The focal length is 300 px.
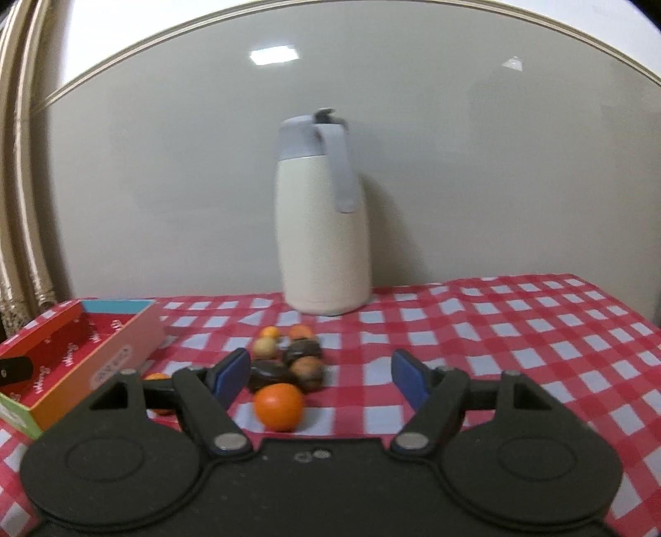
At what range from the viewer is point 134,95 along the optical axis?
0.466 m

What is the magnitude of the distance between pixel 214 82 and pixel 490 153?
1.686ft

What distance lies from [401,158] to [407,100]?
0.106 metres

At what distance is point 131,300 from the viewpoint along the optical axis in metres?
0.369

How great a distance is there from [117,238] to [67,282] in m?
0.263

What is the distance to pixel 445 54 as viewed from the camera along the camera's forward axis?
15.88 inches

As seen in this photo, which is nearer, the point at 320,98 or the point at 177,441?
the point at 177,441

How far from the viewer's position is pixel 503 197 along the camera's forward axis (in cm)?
47.4

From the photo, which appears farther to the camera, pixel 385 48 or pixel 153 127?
pixel 153 127

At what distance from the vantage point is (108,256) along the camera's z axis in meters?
0.585

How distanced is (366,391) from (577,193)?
58.7 centimetres

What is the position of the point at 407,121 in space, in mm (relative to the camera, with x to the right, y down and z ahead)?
(143, -266, 454)

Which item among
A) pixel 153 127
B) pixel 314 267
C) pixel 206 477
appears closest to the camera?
pixel 206 477

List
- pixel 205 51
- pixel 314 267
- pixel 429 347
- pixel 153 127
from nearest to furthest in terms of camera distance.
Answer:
1. pixel 429 347
2. pixel 314 267
3. pixel 205 51
4. pixel 153 127

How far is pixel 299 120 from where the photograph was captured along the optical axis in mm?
348

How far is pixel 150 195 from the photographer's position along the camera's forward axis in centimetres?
53.3

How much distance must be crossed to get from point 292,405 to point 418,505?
189mm

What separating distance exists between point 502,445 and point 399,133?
507 millimetres

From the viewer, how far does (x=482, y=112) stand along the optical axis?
430mm

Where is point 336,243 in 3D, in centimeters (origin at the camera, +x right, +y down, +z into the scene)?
(1.9, -4.6, 38.7)

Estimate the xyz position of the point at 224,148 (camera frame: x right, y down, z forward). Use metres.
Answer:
(-0.175, -0.235, 0.495)

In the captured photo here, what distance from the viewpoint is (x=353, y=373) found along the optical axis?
0.292 meters

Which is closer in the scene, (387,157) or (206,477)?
(206,477)
